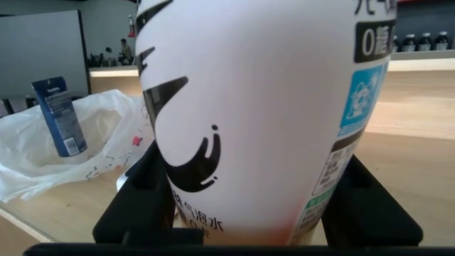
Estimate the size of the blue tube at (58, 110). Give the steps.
Actual size ≈ 16.7 cm
Edge pixels: (46, 79), (75, 154)
Size in the image = √((75 - 46)² + (154 - 79)²) = 80 px
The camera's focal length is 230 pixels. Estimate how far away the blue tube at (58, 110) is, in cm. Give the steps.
Depth = focal length · actual size / size in the image = 230 · 16.7 / 80 = 48.0 cm
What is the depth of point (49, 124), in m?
0.473
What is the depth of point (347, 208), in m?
0.075
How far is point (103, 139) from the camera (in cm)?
64.0
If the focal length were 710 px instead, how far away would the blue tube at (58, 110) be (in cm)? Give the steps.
Depth = focal length · actual size / size in the image = 710 · 16.7 / 80 = 148.2 cm
